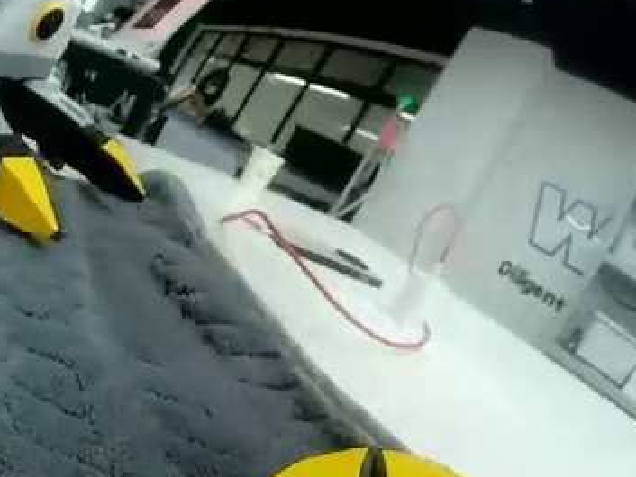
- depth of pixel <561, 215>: 222.9 cm
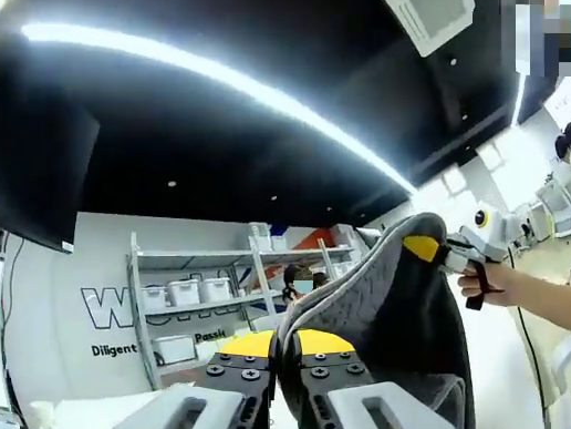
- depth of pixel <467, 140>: 364.5 cm
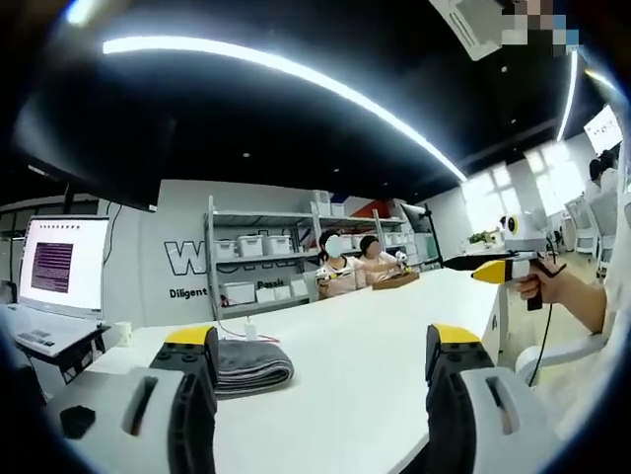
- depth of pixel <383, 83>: 182.8 cm
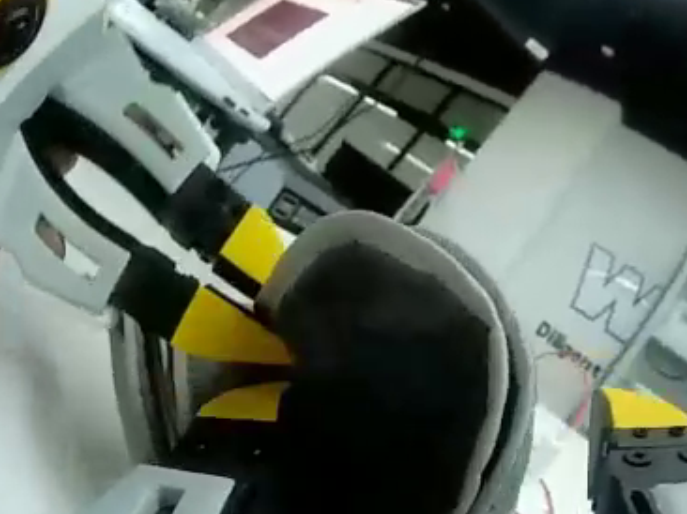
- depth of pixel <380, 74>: 405.5 cm
